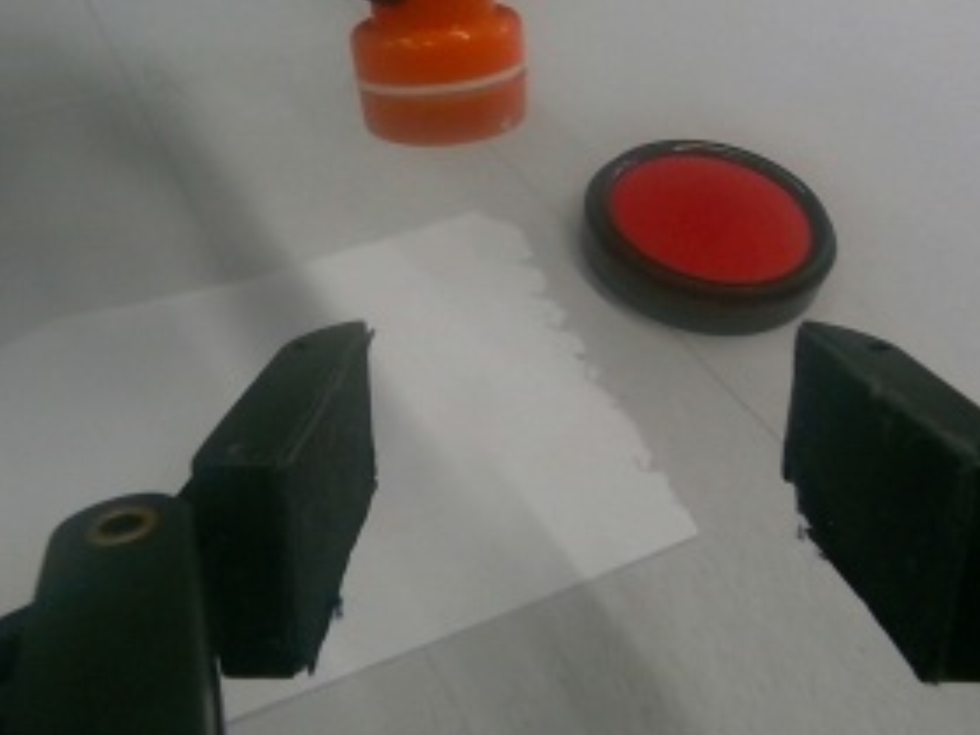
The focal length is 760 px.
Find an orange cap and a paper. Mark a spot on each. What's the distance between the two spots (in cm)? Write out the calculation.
Orange cap: pixel (439, 47), depth ≈ 9.6 cm
Paper: pixel (64, 421), depth ≈ 16.6 cm
Difference in the image plane ≈ 10.5 cm
Depth difference = 16.6 - 9.6 = 7.0 cm
Straight-line distance = √(difference in the image plane² + depth difference²) = √(10.5² + 7.0²) = 12.6 cm
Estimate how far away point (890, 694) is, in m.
0.138
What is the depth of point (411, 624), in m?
0.141
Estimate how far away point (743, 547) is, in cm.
15.6
